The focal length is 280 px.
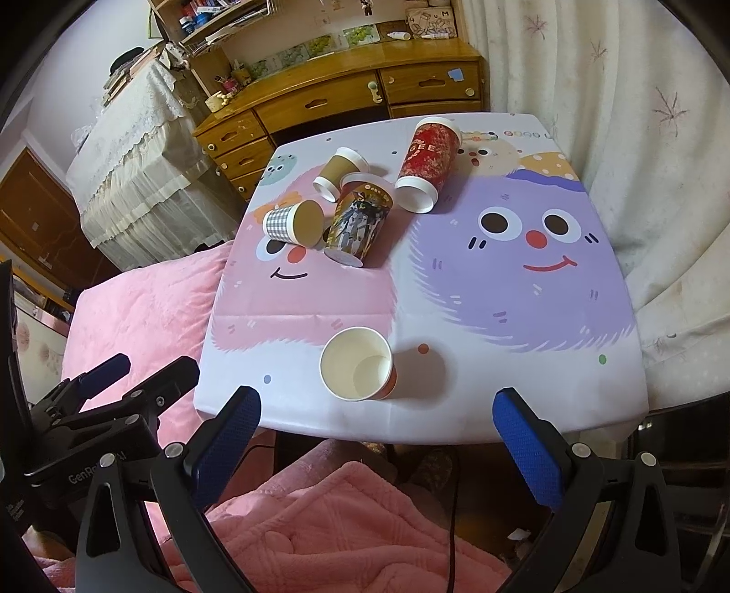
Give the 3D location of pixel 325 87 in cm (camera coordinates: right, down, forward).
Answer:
(-17.8, -79.5, 73.6)

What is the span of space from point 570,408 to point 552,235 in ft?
0.801

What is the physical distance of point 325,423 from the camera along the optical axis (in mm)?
320

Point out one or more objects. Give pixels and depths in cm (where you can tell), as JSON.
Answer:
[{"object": "yellow printed cup", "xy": [358, 224], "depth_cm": 35.1}, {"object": "grey checked cup", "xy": [292, 224], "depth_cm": 38.1}, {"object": "brown cup", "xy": [340, 172]}, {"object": "table", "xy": [574, 387], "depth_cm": 26.0}, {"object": "red cup", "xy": [426, 161], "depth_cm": 36.3}]

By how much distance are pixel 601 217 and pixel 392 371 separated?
414 mm

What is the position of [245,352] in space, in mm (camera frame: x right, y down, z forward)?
(-197, 59, 390)

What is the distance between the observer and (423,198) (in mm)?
380

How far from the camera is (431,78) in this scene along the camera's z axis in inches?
26.81

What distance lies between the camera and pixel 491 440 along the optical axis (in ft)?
0.880

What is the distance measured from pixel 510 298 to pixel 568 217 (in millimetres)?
189

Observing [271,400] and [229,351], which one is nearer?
[271,400]

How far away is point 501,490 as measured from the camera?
74.8cm

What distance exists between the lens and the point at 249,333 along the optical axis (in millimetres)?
401

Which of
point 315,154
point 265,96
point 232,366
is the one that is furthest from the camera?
point 265,96

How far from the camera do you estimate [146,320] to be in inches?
26.82

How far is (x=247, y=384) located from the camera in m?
0.367

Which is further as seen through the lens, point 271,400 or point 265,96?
point 265,96

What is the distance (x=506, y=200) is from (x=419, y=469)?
2.715ft
